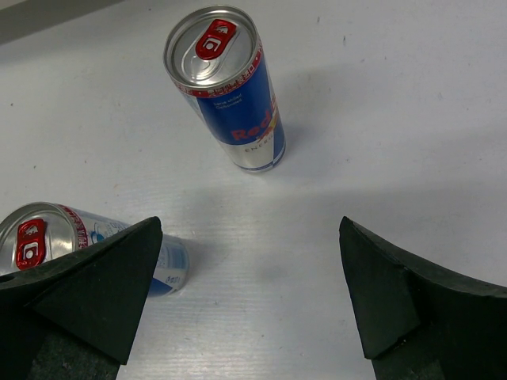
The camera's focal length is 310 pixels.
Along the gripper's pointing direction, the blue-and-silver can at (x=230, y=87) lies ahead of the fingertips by 2.3in.
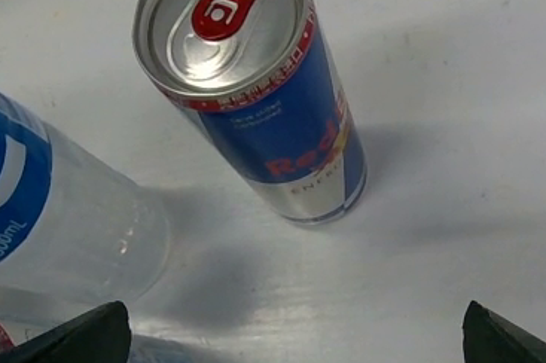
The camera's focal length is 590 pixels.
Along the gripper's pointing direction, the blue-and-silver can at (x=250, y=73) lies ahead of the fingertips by 2.2in.
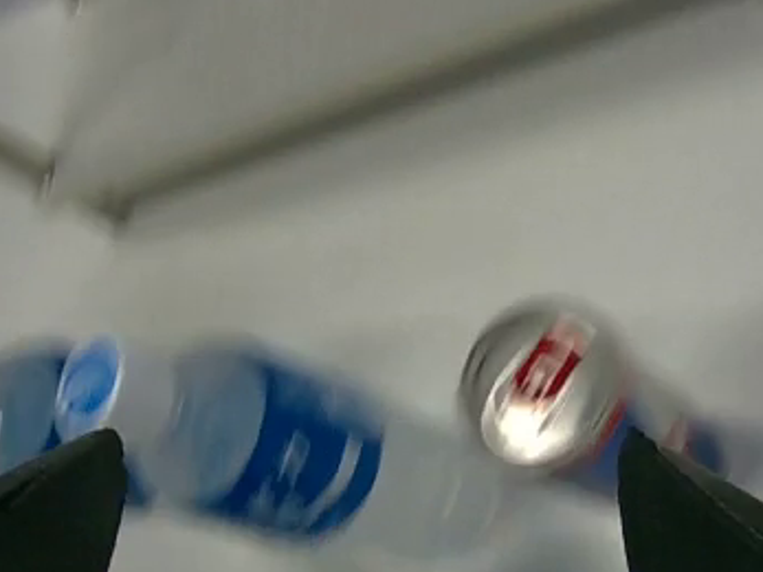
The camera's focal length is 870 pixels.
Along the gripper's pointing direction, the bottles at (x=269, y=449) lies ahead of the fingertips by 2.8in.
